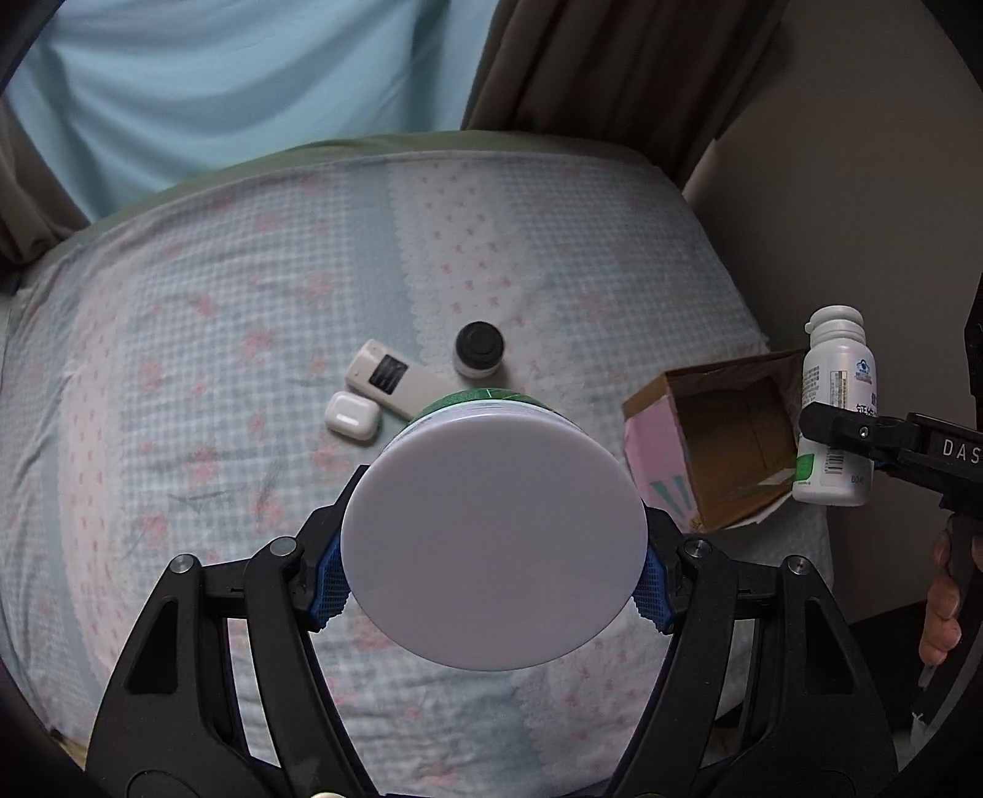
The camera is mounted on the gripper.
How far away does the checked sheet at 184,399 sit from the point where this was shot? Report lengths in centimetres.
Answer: 32.7 cm
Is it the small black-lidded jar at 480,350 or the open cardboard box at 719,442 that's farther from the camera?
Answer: the open cardboard box
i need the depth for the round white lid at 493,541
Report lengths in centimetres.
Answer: 7.1 cm
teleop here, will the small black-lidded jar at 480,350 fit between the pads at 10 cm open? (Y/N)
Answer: Y
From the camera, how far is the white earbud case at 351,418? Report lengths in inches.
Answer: 13.7 in
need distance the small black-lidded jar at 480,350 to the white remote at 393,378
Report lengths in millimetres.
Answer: 91 mm
